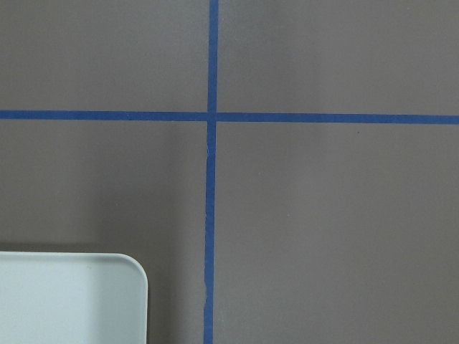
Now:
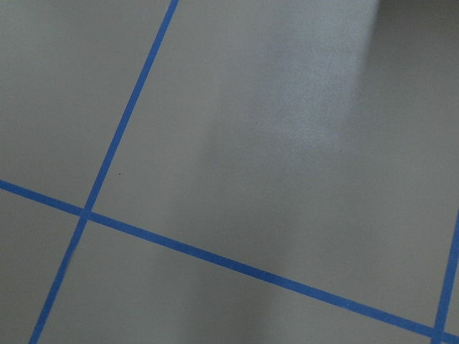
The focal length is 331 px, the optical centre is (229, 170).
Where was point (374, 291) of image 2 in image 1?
[149, 97]
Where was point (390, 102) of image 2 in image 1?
out of view
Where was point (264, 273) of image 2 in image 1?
[45, 113]
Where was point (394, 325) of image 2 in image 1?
[173, 120]
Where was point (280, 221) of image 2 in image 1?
[48, 60]
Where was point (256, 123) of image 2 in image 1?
out of view
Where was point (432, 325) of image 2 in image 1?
[206, 111]
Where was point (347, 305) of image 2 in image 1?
[128, 117]
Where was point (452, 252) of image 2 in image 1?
[211, 41]
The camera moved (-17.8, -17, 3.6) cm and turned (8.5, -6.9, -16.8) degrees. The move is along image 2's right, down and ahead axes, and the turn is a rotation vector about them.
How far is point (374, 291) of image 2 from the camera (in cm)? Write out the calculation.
In image 1: (149, 97)
Lens distortion: small
With the camera's turn undone = (149, 97) rotated by (-8.5, 6.9, 16.8) degrees = (207, 134)
Parallax in x = 207 - 374 = -167 px
Pixels from centre = 207 - 229 = -22 px
Depth = (focal length * move right - pixels from centre * move ahead) / parallax = (331 * (-17.8) - (-22) * 3.6) / (-167) = (-5891.8 - (-79.2)) / (-167) = -5812.6 / (-167) = 34.8 cm
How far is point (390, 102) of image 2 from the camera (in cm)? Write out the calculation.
In image 1: out of view, so can't triangulate
Depth: about 39.0 cm
